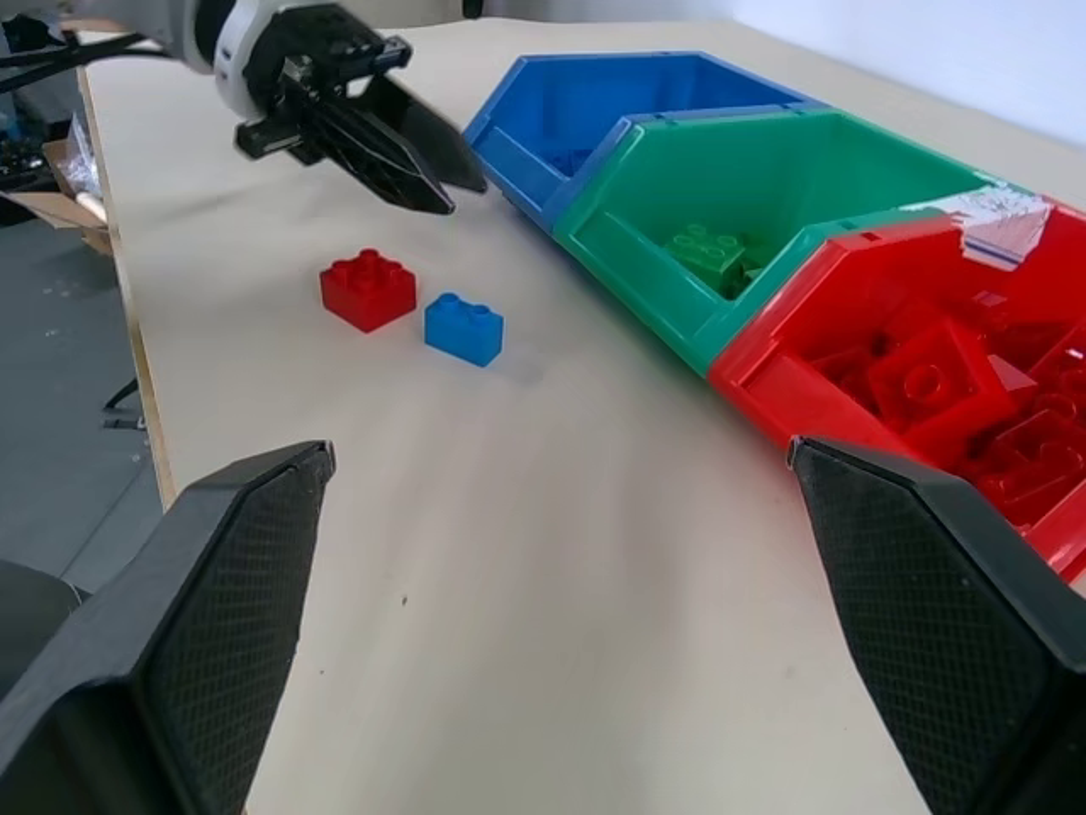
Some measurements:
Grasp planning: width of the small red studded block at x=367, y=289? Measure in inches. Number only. 1.6
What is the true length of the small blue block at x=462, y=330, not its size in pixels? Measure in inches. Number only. 1.4
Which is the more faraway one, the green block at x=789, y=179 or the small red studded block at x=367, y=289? green block
